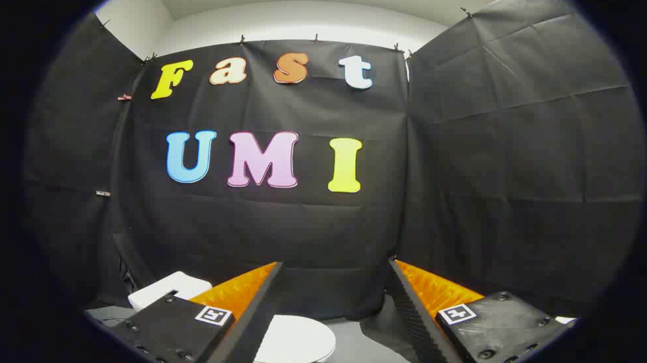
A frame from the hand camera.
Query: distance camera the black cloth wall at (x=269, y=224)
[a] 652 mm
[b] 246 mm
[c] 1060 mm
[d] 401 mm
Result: c
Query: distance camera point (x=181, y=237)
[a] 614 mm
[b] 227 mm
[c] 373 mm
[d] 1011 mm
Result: d
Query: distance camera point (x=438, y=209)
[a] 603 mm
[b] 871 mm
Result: b
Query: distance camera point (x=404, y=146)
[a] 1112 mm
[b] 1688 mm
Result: a
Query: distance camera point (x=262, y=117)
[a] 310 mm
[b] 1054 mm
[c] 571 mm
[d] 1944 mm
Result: b
